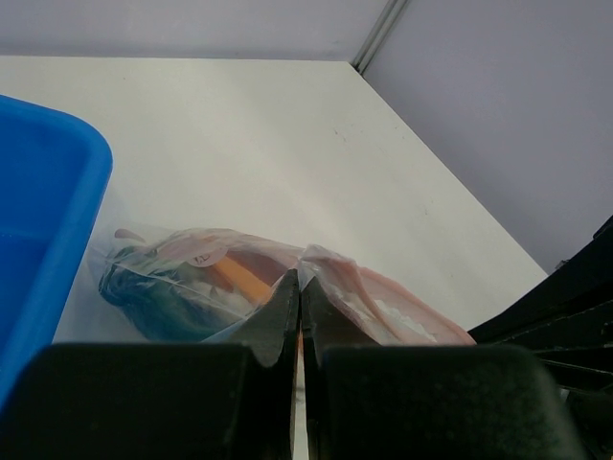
I'd like the distance from the camera to point x=534, y=247. Answer in a sentence. Point x=534, y=247 has a depth from the camera of 75.8 cm.
Length of the straight line joining point x=378, y=217 and point x=534, y=247? Answer in a sentence. Taking depth into account, point x=378, y=217 and point x=534, y=247 are 40.7 cm apart.
What is the depth value of point x=509, y=329? Answer in a sentence. The z-distance from the camera to point x=509, y=329 is 17.6 cm.
